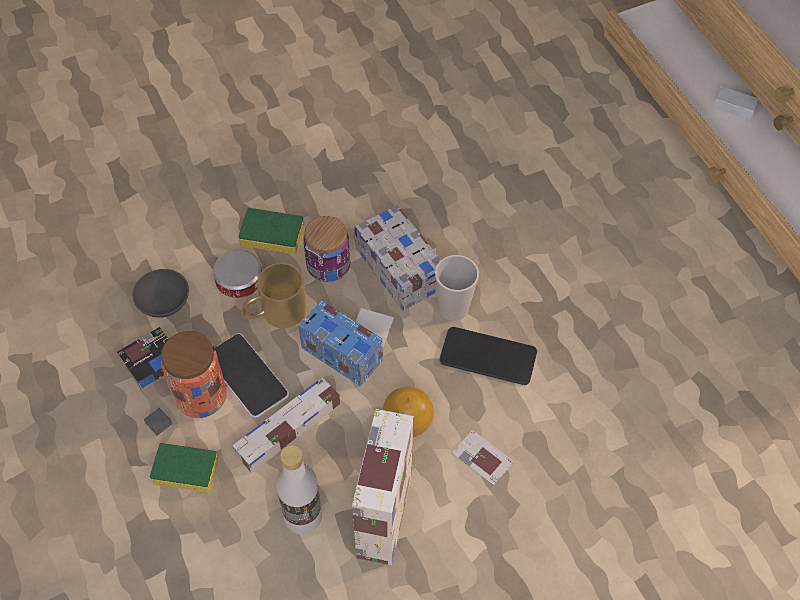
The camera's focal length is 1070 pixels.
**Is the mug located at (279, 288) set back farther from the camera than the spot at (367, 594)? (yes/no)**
yes

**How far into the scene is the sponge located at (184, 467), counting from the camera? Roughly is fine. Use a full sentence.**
The depth of the sponge located at (184, 467) is 1.7 meters.

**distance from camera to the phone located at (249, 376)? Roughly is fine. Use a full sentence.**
By my estimate, the phone located at (249, 376) is 1.8 meters from the camera.

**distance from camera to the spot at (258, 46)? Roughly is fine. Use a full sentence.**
In camera coordinates, the spot at (258, 46) has a depth of 2.2 meters.

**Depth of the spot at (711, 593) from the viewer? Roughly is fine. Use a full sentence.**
Looking through the camera, the spot at (711, 593) is about 1.6 meters away.

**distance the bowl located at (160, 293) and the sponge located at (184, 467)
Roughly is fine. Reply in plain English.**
Straight-line distance, the bowl located at (160, 293) to the sponge located at (184, 467): 0.4 meters.

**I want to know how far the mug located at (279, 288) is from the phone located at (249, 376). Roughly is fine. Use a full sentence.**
A string stretched from the mug located at (279, 288) to the phone located at (249, 376) would measure 0.2 meters.

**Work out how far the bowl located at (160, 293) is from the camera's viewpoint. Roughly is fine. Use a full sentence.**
Relative to the camera, the bowl located at (160, 293) sits at a depth of 1.9 meters.

